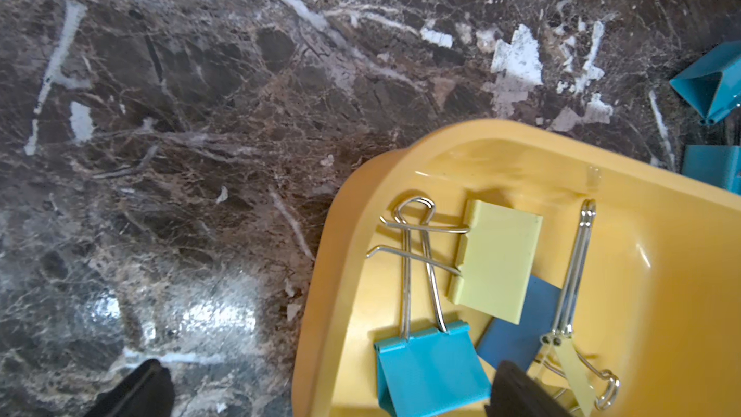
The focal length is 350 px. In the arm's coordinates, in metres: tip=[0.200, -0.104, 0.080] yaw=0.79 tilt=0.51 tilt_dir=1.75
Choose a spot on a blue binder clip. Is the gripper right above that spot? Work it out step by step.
Blue binder clip: at (718, 80)
Spot straight below the gripper: (328, 373)
Offset right in the image ≈ 0.265 m
Offset up in the image ≈ 0.099 m
Image right, in the arm's axes = (cos(yaw), sin(yaw)) = (cos(0.79), sin(0.79)) = (0.704, 0.710)
Image up, in the arm's axes = (-sin(yaw), cos(yaw)) = (-0.710, 0.704)
Move = offset right * image right + offset up * image up = 0.265 * (0.704, 0.710) + 0.099 * (-0.710, 0.704) = (0.116, 0.258) m
Target = tip + move = (0.200, -0.104) + (0.116, 0.258) = (0.316, 0.154) m
Distance to move = sqrt(0.116^2 + 0.258^2) = 0.283 m
Lined up (within 0.02 m)? 0.283 >= 0.02, so no
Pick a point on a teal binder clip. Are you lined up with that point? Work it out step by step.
Teal binder clip: at (718, 166)
Spot straight below the gripper: (328, 373)
Offset right in the image ≈ 0.268 m
Offset up in the image ≈ 0.050 m
Image right, in the arm's axes = (cos(yaw), sin(yaw)) = (cos(0.79), sin(0.79)) = (0.704, 0.710)
Image up, in the arm's axes = (-sin(yaw), cos(yaw)) = (-0.710, 0.704)
Move = offset right * image right + offset up * image up = 0.268 * (0.704, 0.710) + 0.050 * (-0.710, 0.704) = (0.153, 0.225) m
Target = tip + move = (0.200, -0.104) + (0.153, 0.225) = (0.353, 0.121) m
Distance to move = sqrt(0.153^2 + 0.225^2) = 0.272 m
Lined up (within 0.02 m)? 0.272 >= 0.02, so no
